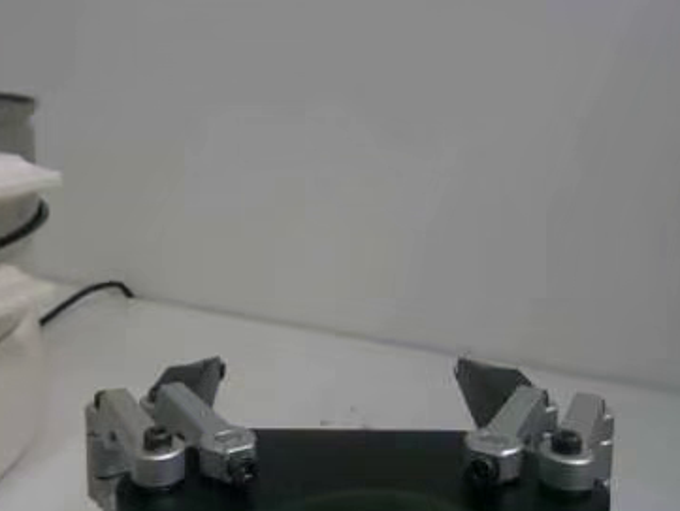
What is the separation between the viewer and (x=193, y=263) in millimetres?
630

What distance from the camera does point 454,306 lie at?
0.563 meters

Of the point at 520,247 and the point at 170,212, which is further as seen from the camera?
the point at 170,212

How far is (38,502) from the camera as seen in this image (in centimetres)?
35.4

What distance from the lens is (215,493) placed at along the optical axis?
5.53 inches

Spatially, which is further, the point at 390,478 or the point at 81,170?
the point at 81,170

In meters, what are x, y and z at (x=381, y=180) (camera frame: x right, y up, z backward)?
(0.036, 0.067, -0.549)

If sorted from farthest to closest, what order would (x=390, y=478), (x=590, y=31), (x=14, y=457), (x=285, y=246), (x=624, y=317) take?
(x=285, y=246) > (x=624, y=317) > (x=590, y=31) > (x=14, y=457) > (x=390, y=478)

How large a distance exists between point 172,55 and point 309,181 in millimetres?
183

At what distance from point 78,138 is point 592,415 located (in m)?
0.601

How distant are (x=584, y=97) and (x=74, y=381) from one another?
460 millimetres

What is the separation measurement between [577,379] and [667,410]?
7.0 centimetres

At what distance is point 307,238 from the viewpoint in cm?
58.6

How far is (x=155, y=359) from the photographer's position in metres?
0.528

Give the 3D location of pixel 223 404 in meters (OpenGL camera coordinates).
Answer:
(-0.089, -0.112, -0.469)

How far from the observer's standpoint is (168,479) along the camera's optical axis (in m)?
0.142

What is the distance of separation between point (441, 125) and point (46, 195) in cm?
43.6

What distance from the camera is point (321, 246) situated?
0.583 metres

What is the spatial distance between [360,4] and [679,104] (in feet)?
0.857

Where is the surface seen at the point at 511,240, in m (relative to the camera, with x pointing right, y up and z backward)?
(0.145, 0.013, -0.531)

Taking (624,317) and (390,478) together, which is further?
(624,317)

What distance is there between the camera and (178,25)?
0.569m

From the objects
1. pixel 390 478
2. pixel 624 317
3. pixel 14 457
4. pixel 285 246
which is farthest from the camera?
pixel 285 246
